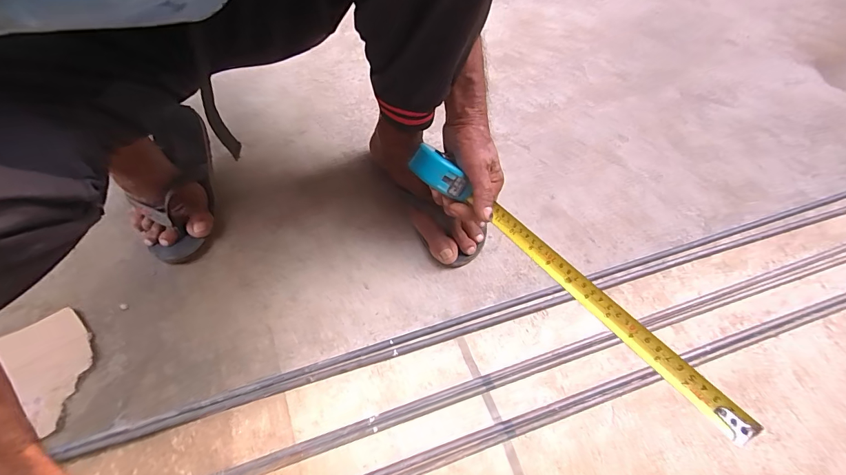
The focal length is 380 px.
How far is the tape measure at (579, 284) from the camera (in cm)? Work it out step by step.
Endpoints: (415, 151), (751, 439)
Real span: about 44.3 cm
Span in the image = sqrt((751 - 415)^2 + (439 - 151)^2) = 443 px
Depth = focal length * real span / span in the image = 380 * 44.3 / 443 = 38.0 cm
